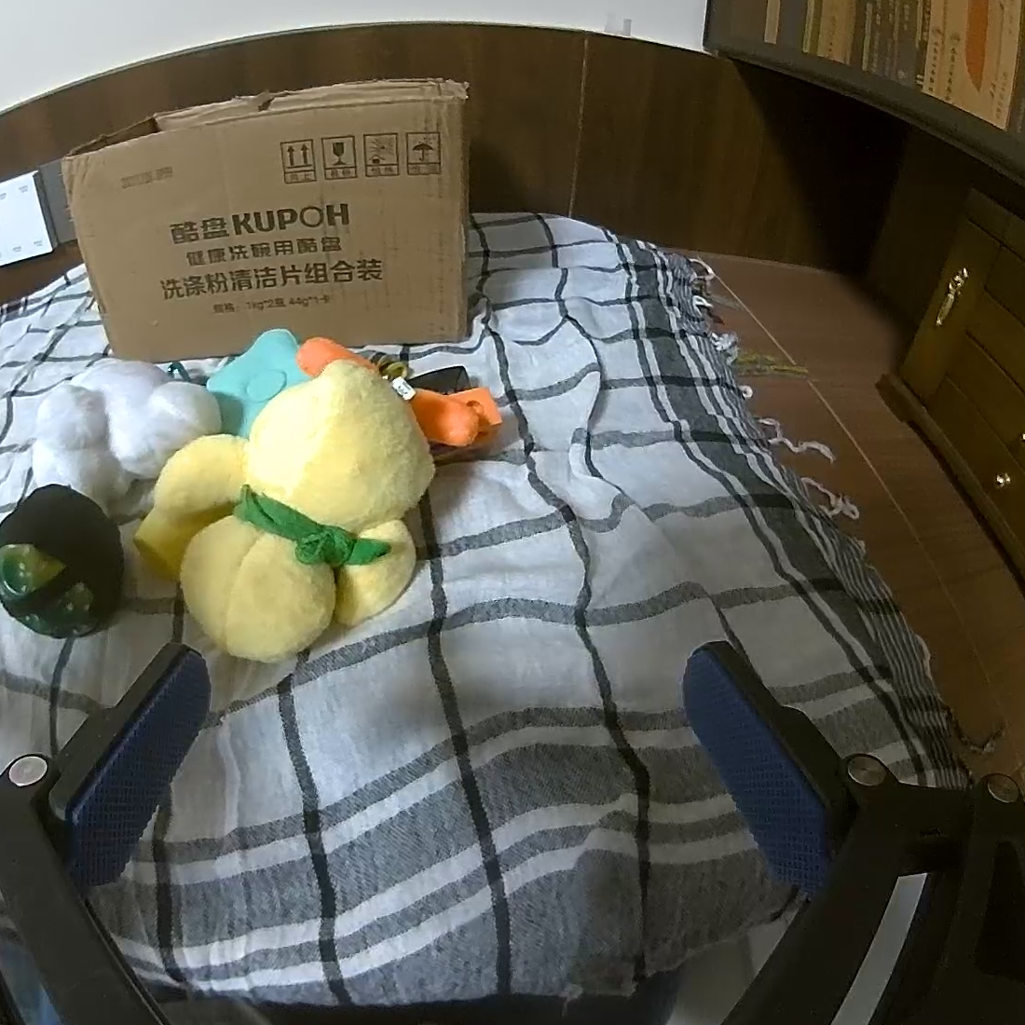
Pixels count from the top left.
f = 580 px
Operator: What's the distance from my viewpoint to the teal star plush at <263, 370>? No need to be exact.
Robot: 0.27 m
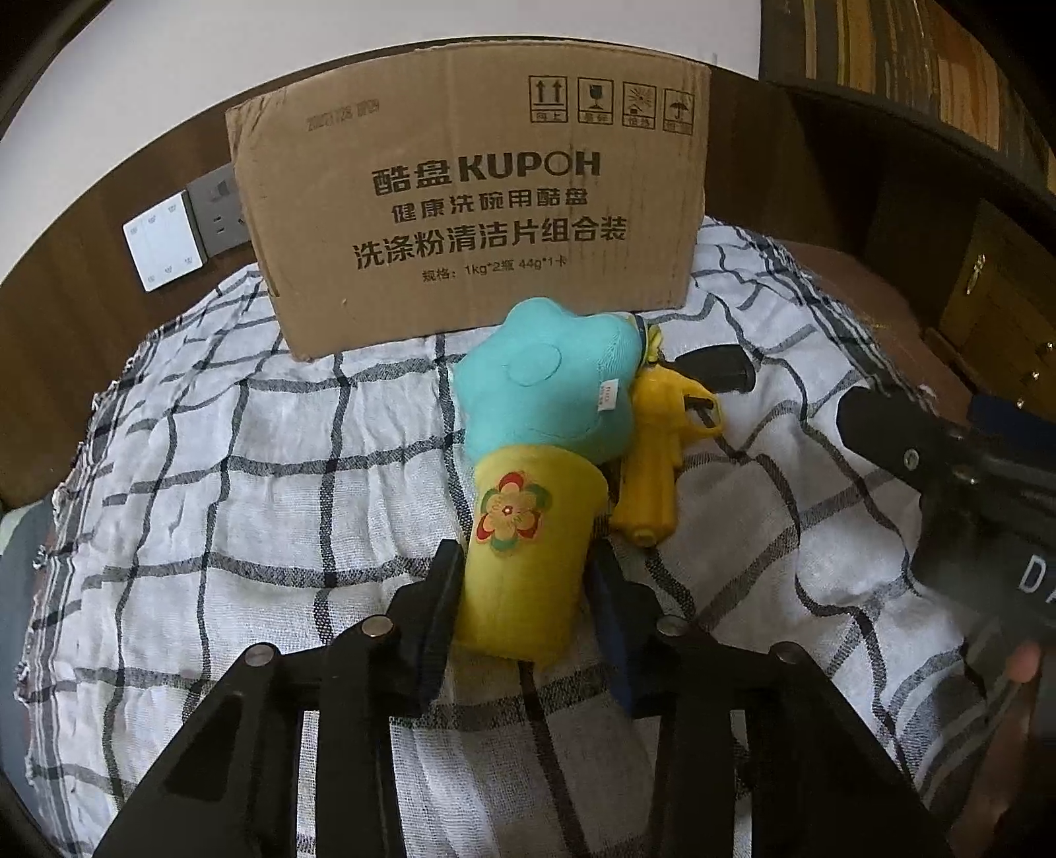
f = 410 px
Operator: What's the distance from my viewpoint to the cardboard box? No need to be exact.
Robot: 0.15 m
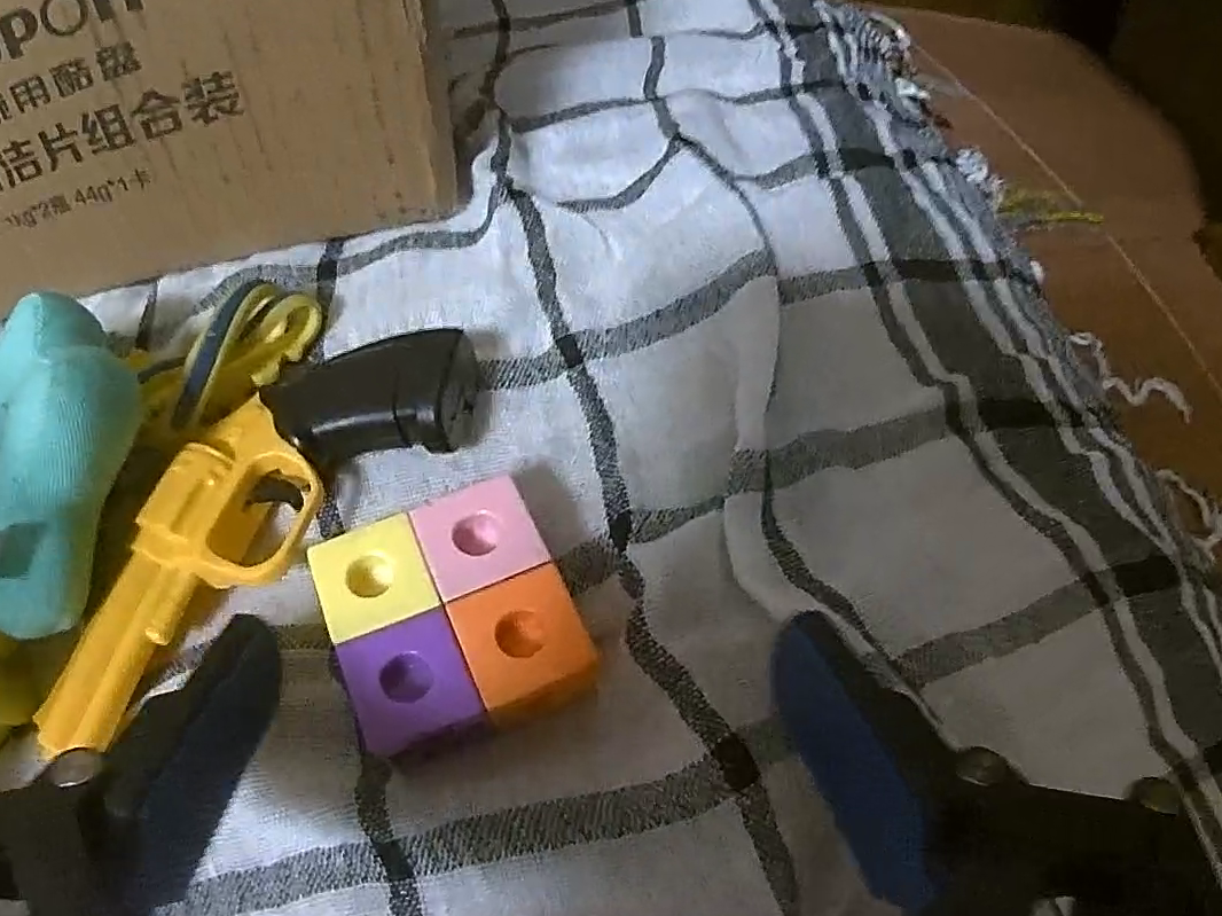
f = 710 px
Operator: What's the distance from my viewpoint to the cardboard box? No need to be exact.
Robot: 0.12 m
